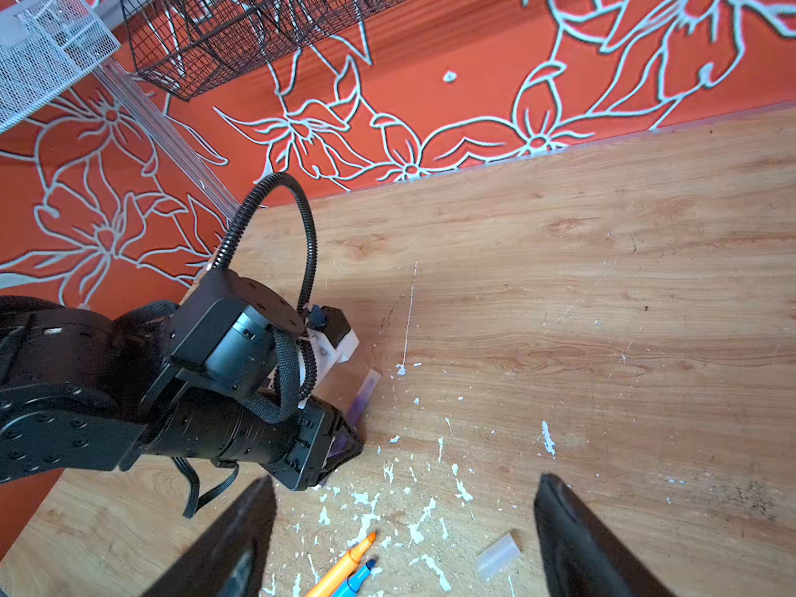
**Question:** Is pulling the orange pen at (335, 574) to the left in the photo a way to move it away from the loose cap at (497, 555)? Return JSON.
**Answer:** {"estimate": "yes"}

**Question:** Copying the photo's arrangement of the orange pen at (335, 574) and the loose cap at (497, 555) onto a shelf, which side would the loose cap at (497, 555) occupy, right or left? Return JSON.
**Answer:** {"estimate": "right"}

